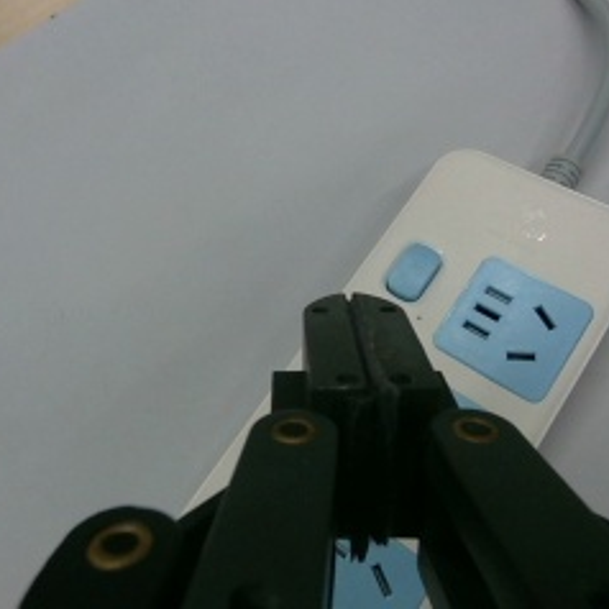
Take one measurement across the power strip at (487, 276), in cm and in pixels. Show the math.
Real span ≈ 6.9 cm
Edge pixels: (395, 223), (596, 340)
Apparent span = √((596 − 395)² + (340 − 223)²) = 233 px
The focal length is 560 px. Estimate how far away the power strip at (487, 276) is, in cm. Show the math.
Depth = focal length × real span ÷ apparent span = 560 × 6.9 ÷ 233 = 16.6 cm
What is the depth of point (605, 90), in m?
0.216
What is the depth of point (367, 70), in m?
0.250
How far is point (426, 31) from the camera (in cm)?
25.2
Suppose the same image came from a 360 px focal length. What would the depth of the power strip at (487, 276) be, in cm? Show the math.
Depth = focal length × real span ÷ apparent span = 360 × 6.9 ÷ 233 = 10.7 cm
